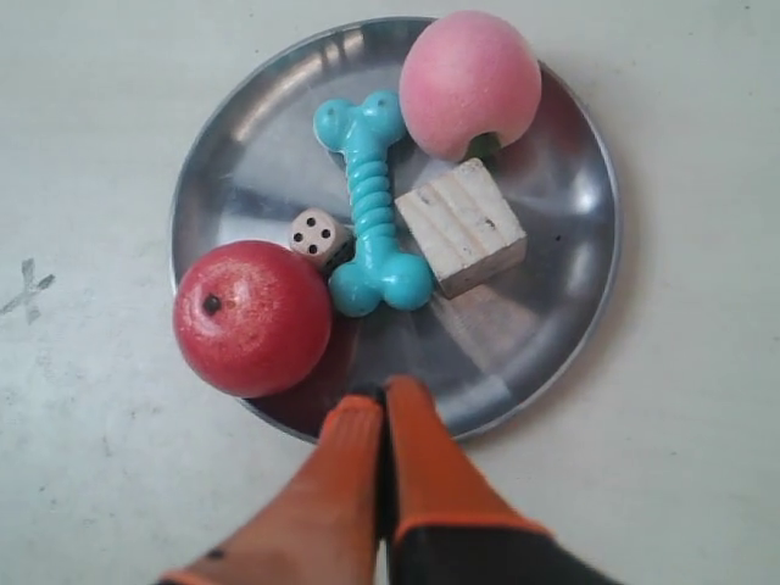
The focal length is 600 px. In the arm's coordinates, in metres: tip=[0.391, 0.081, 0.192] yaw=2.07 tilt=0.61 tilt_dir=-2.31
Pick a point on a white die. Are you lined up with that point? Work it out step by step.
White die: pixel (317, 232)
Spot straight below the gripper: (464, 410)
Gap right in the image ≈ -0.078 m
Gap up in the image ≈ 0.094 m
Image right, in the arm's axes = (cos(yaw), sin(yaw)) = (cos(2.07), sin(2.07)) = (-0.479, 0.878)
Image up, in the arm's axes = (-sin(yaw), cos(yaw)) = (-0.878, -0.479)
Move = gap right × image right + gap up × image up = -0.078 × (-0.479, 0.878) + 0.094 × (-0.878, -0.479) = (-0.045, -0.114) m
Target = tip + move = (0.391, 0.081) + (-0.045, -0.114) = (0.346, -0.033) m
Length of the move = √((-0.045)² + (-0.114)²) = 0.123 m
Lined up (within 0.02 m)? 0.123 ≥ 0.02, so no
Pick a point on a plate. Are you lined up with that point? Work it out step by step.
Plate: pixel (255, 157)
Spot straight below the gripper: (464, 410)
Gap right in the image ≈ -0.132 m
Gap up in the image ≈ 0.154 m
Image right, in the arm's axes = (cos(yaw), sin(yaw)) = (cos(2.07), sin(2.07)) = (-0.479, 0.878)
Image up, in the arm's axes = (-sin(yaw), cos(yaw)) = (-0.878, -0.479)
Move = gap right × image right + gap up × image up = -0.132 × (-0.479, 0.878) + 0.154 × (-0.878, -0.479) = (-0.072, -0.190) m
Target = tip + move = (0.391, 0.081) + (-0.072, -0.190) = (0.319, -0.109) m
Length of the move = √((-0.072)² + (-0.190)²) = 0.203 m
Lined up (within 0.02 m)? 0.203 ≥ 0.02, so no
